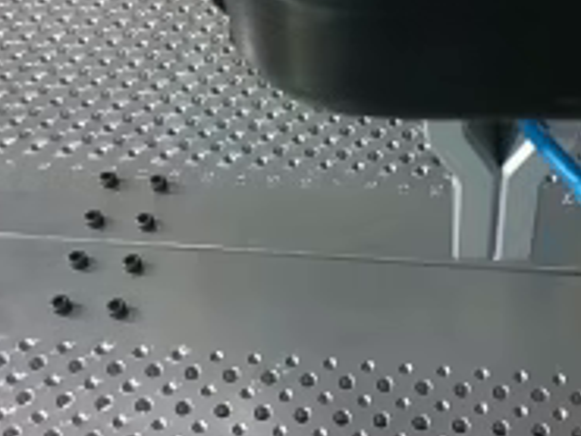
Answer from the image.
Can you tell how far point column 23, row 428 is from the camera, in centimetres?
49.8

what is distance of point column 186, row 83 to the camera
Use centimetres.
64.8

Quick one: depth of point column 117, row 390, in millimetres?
506

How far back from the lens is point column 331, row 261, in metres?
0.545

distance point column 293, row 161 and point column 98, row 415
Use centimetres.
19.2

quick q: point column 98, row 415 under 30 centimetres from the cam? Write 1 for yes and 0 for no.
0

